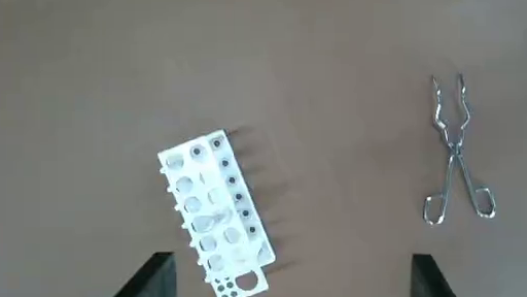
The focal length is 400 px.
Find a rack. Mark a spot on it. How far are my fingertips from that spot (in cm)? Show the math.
Where the fingertips would meet: pixel (296, 259), depth ≈ 15.6 cm
Rack: pixel (215, 218), depth ≈ 53.0 cm
Ahead = object depth - fingertip depth = 53.0 - 15.6 = 37.4 cm
Right of the fingertips ≈ -12.7 cm
Down from the fingertips ≈ 6.7 cm
Straight-line distance = sqrt(ahead^2 + right^2 + down^2) = sqrt(37.4^2 + (-12.7)^2 + 6.7^2) = 40.1 cm
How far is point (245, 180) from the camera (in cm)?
61.7
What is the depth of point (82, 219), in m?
0.623
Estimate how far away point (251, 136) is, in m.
0.611
